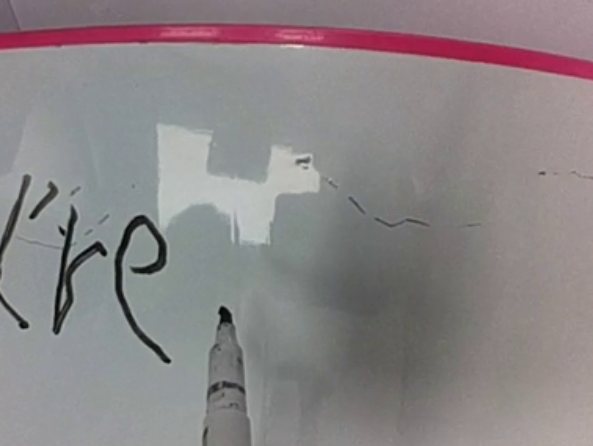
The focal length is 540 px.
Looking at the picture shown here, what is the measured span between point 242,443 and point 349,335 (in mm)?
78

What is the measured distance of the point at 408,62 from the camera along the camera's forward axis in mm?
152

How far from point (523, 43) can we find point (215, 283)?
42.2 centimetres

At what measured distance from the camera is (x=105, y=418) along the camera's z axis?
18.7cm

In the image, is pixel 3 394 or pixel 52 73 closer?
pixel 52 73

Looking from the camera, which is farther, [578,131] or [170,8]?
[170,8]

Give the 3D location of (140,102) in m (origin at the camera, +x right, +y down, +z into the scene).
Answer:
(-0.048, -0.038, 0.162)

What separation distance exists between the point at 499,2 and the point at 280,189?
389 mm

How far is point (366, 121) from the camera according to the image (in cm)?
15.7

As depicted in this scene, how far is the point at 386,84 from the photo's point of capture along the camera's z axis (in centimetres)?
15.4

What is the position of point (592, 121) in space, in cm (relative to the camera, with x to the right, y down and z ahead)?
(9.2, -3.1, 14.9)

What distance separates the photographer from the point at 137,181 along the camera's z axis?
0.168 meters

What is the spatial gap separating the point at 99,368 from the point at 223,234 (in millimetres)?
71

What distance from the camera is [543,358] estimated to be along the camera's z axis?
16.6 centimetres

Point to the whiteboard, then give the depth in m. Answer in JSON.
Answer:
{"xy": [441, 335], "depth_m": 0.167}

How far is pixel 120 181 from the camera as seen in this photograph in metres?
0.168

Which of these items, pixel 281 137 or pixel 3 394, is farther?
pixel 3 394

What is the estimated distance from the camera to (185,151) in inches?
6.47
